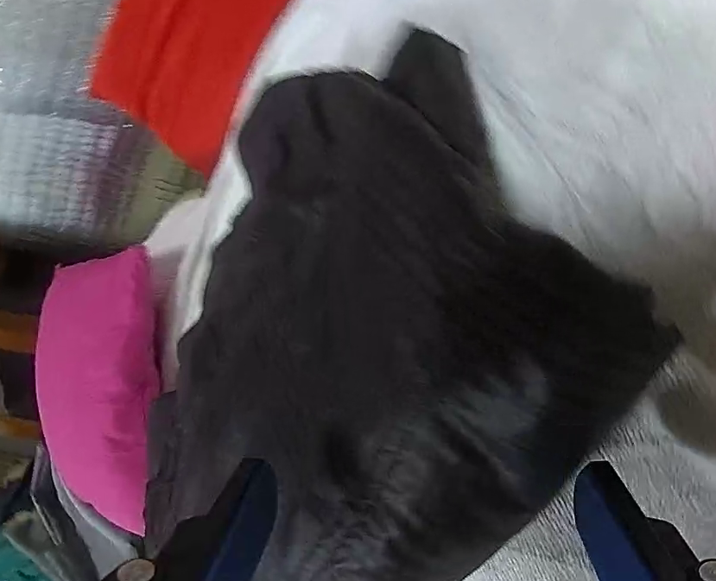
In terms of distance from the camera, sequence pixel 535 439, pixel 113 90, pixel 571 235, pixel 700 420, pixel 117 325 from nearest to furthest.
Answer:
pixel 700 420
pixel 535 439
pixel 571 235
pixel 117 325
pixel 113 90

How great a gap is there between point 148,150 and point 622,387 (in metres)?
1.087

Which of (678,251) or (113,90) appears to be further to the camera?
(113,90)

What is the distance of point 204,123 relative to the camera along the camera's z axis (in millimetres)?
753

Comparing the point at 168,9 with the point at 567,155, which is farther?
the point at 168,9

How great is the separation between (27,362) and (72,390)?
0.552 m

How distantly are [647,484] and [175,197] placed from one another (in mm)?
1148

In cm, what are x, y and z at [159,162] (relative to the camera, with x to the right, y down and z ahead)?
(-42.6, -27.3, 105.7)

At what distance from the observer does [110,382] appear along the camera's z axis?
588mm

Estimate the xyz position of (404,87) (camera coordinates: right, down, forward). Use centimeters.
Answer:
(2.1, -9.8, 24.3)

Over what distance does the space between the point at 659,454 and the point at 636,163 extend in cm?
8.5

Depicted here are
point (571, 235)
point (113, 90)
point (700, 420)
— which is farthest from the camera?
point (113, 90)

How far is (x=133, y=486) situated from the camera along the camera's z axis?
0.606 m

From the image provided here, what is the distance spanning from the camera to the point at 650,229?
134 millimetres

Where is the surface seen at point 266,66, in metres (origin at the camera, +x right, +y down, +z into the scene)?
(-0.112, -0.263, 0.583)

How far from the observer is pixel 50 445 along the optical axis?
2.374 feet

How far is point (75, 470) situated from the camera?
66.6 centimetres

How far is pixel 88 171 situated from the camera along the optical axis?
101.1 cm

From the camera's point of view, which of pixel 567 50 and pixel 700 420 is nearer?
pixel 700 420

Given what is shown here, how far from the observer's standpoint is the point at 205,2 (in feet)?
2.237

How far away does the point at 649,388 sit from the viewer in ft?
0.405

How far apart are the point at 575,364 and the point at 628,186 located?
0.194 feet

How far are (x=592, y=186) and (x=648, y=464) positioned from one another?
0.288 feet
